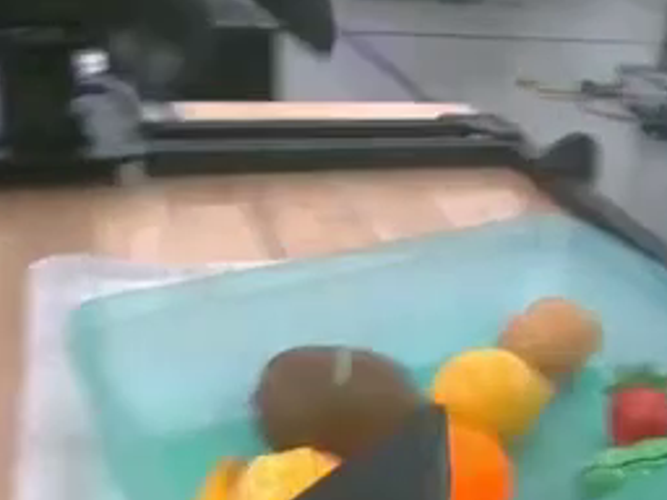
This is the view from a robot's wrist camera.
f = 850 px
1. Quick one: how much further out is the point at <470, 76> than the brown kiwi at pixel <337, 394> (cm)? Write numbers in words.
three hundred seventy-three centimetres
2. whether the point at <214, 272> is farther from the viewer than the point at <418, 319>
yes
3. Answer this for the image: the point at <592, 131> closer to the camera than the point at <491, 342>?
no
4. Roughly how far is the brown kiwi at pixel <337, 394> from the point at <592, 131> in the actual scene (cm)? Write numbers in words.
three hundred fifty-five centimetres
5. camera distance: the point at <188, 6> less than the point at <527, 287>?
yes
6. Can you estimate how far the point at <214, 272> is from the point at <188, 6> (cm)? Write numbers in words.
twenty-five centimetres
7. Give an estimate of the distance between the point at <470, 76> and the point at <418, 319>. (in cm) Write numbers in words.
three hundred eighty centimetres
